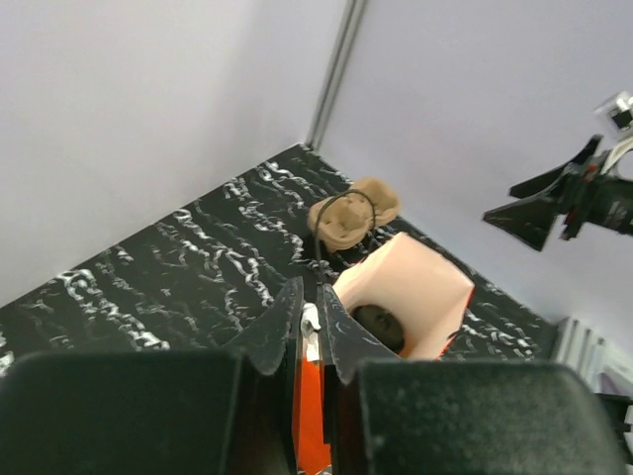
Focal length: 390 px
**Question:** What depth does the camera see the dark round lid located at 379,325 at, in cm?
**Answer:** 53.9cm

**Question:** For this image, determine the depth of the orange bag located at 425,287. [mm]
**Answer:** 504mm

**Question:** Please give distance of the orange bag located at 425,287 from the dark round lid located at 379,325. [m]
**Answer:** 0.087m

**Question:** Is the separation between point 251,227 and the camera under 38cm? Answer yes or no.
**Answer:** no

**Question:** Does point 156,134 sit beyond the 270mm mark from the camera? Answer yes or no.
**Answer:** yes

